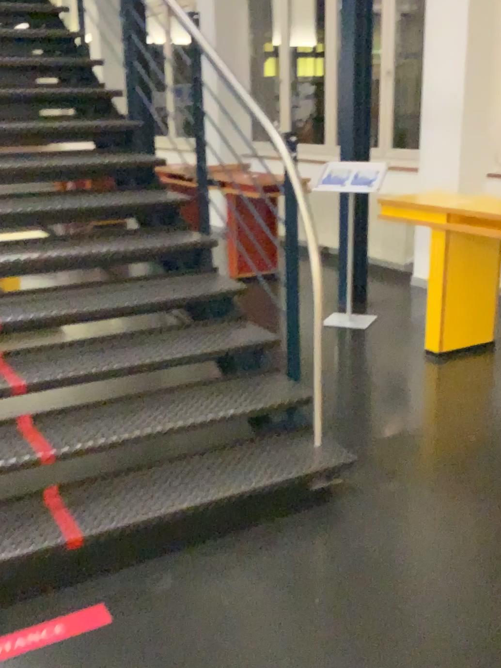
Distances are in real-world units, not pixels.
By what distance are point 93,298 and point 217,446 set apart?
0.84 metres

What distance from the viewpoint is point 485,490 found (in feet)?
9.83

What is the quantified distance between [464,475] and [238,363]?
1.14 metres

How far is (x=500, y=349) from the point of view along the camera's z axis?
4.69 m

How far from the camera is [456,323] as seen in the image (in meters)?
4.61

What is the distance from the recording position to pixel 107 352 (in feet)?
10.6

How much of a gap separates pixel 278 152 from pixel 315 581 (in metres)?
1.67

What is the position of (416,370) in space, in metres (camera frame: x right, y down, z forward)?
(0.94, 0.21, 4.39)

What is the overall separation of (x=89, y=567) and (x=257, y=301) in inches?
59.0

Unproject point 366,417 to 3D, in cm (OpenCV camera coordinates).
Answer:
(55, 40, 369)

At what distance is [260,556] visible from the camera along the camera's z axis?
8.53 feet

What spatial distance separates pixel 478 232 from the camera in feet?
13.7

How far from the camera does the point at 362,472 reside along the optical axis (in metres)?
3.17

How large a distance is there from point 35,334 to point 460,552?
187cm

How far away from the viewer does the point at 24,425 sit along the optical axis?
2.77 m

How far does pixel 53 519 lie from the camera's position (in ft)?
8.27

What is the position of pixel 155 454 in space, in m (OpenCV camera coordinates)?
(-0.38, 0.49, 3.13)
